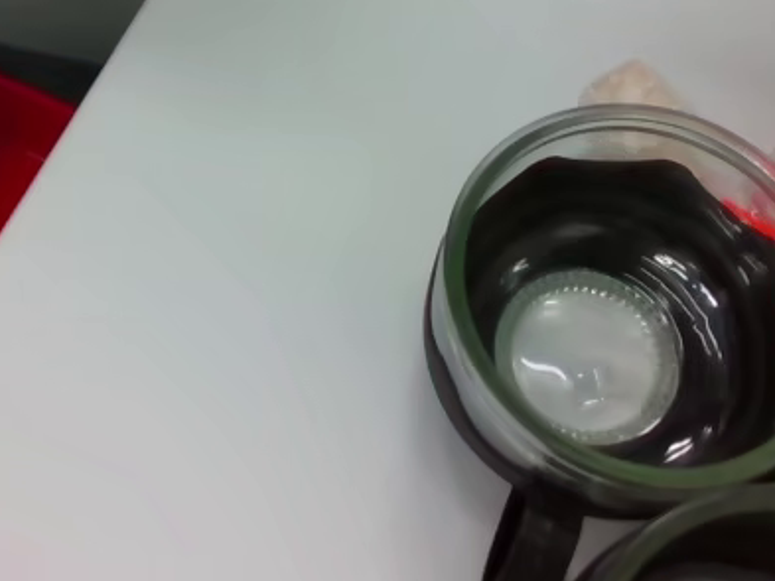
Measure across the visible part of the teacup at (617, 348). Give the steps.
Real span: about 7.4 cm
Opposite edges: (499, 147), (704, 495)
Span in the image = sqrt((704 - 499)^2 + (495 - 147)^2) = 404 px
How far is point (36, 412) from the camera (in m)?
0.257
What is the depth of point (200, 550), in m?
0.244
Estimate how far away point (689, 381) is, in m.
0.247
